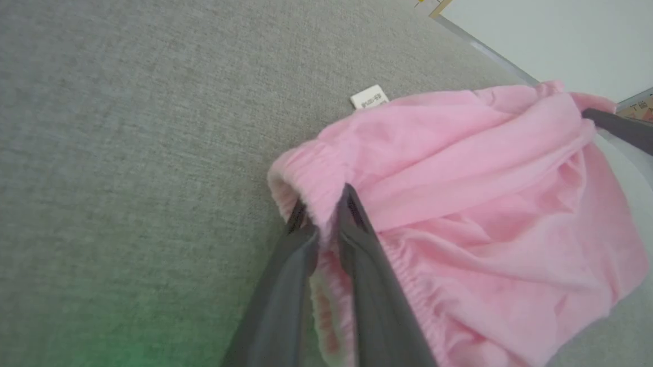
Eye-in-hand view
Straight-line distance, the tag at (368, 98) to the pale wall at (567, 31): 121.5 cm.
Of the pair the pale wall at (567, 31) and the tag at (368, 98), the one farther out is the pale wall.
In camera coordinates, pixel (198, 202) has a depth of 9.2 cm.
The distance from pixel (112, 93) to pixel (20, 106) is 2.5 cm.
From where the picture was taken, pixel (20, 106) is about 7.6 cm away.
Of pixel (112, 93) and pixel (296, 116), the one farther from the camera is pixel (296, 116).
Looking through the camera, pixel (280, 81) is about 12.5 cm away.
